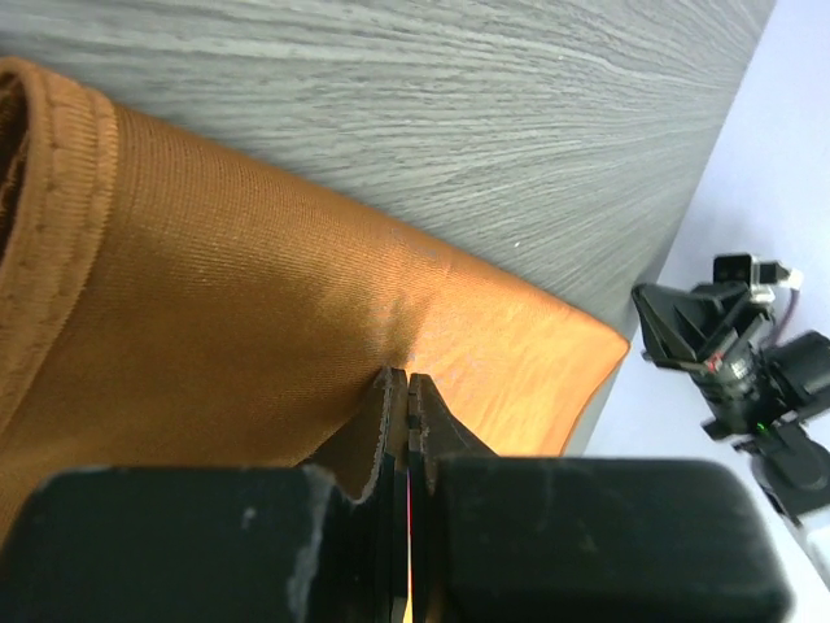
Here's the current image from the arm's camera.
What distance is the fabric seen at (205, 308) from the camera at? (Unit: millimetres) ~86 mm
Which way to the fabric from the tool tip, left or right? left
